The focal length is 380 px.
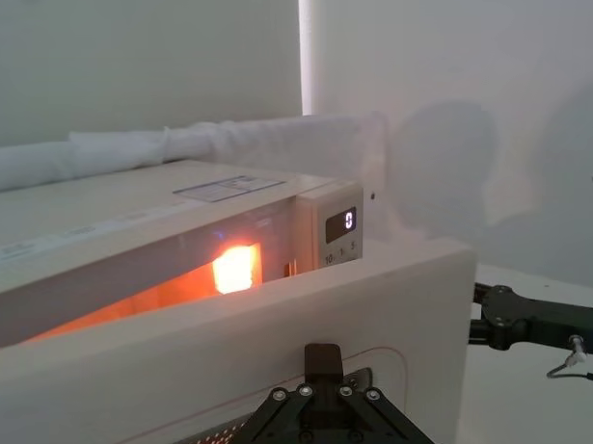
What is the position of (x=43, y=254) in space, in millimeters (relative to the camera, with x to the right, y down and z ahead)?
(-144, 19, 218)

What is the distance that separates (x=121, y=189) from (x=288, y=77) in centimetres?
68.5

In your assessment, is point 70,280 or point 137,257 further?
point 137,257

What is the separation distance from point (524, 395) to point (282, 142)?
53.6 centimetres

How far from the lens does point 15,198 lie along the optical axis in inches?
13.98

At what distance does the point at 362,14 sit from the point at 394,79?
0.586 feet

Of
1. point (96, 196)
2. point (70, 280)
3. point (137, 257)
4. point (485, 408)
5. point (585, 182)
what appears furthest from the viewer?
point (585, 182)

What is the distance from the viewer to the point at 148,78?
0.643 metres

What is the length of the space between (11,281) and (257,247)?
0.559ft

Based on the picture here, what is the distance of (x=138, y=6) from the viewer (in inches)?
24.16

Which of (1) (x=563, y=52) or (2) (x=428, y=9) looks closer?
(1) (x=563, y=52)

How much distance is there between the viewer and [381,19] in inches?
36.11

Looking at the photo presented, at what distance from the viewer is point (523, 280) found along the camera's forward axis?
0.703m

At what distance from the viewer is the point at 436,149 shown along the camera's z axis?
3.098ft

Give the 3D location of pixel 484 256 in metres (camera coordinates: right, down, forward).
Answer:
(0.478, 0.088, 0.965)

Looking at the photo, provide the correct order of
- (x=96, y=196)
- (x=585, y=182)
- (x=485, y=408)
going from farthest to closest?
(x=585, y=182), (x=485, y=408), (x=96, y=196)

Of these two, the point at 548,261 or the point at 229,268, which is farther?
the point at 548,261

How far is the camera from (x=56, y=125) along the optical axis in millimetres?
536

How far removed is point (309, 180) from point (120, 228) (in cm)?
19.0

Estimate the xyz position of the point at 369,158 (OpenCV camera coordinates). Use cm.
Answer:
(18.5, -16.1, 96.3)

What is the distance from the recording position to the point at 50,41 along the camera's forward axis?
1.700 ft

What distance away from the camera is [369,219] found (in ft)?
3.322

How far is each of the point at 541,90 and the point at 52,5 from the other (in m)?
0.893
